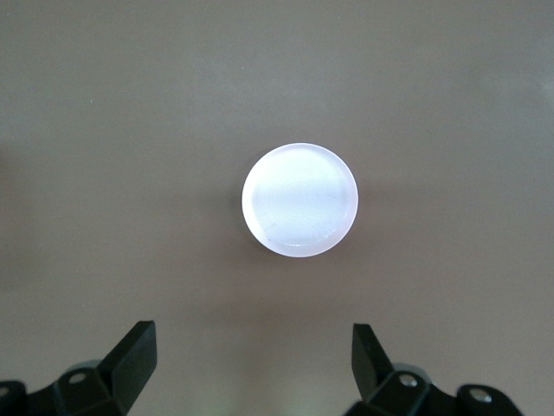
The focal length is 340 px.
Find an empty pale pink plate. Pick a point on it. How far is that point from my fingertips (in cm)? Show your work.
Where the fingertips would meet: pixel (257, 331), depth ≈ 16.4 cm
Empty pale pink plate: pixel (299, 199), depth ≈ 54.5 cm
Ahead = object depth - fingertip depth = 54.5 - 16.4 = 38.1 cm
Right of the fingertips ≈ 4.5 cm
Down from the fingertips ≈ -7.5 cm
Total distance = √(ahead² + right² + down²) = √(38.1² + 4.5² + (-7.5)²) = 39.1 cm
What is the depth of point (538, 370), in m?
0.619
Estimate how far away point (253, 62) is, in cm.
50.6
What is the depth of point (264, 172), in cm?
53.1
